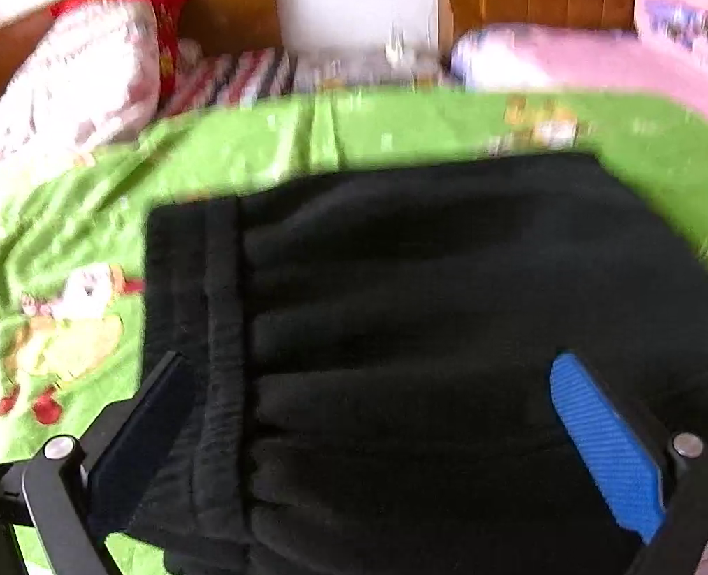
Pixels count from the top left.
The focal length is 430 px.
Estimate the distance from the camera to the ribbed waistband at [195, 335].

Somewhere near 158 millimetres.

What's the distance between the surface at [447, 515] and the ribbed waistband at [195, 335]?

roughly 110 millimetres

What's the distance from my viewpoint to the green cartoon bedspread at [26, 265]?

About 299 millimetres from the camera.

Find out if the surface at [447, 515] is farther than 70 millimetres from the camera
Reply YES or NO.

YES

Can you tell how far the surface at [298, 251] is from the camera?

About 187 millimetres.

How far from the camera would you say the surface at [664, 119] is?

Depth: 454 millimetres.

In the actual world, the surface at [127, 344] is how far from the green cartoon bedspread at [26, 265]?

Looks like 162 millimetres.

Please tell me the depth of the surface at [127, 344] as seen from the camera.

It's 246 millimetres away.

